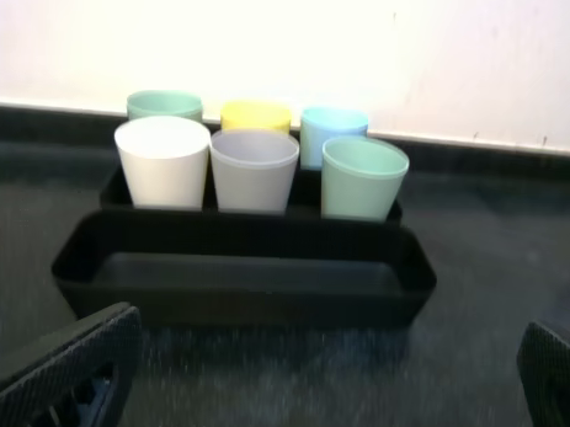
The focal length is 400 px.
Prompt: Compute the depth of pixel x=470, y=108 in camera coordinates. Reply in plain English.
Response: I'd estimate 48.0 cm.

Prompt: Along the viewing direction, how far away is the tray at x=248, y=309? Reply in plain English.
Response: 27.1 cm or so.

Prompt: What is the direct line distance between the tray at x=248, y=309 and pixel x=33, y=101? Reply in plain English.
Response: 38.4 cm

Prompt: is pixel x=351, y=196 further away than 13 cm from cam
(yes/no)
Response: Yes

Prompt: From the camera, how far is pixel x=443, y=115? Reply in plain English.
Response: About 48.3 cm from the camera.

Prompt: Which of pixel x=42, y=298 or pixel x=33, y=101 is the shorter distance from the camera? Reply in plain English.
Response: The closer one is pixel x=42, y=298.

Prompt: How far does the camera sit from pixel x=31, y=48? Reply in plain English.
Response: Roughly 43.9 cm.

